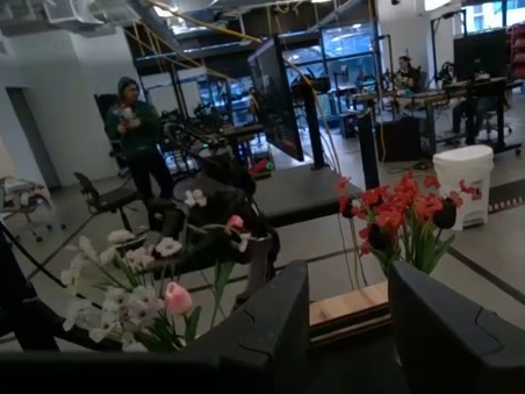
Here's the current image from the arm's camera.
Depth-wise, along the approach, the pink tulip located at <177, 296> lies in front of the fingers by 12.2 in.
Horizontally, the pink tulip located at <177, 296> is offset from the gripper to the left.
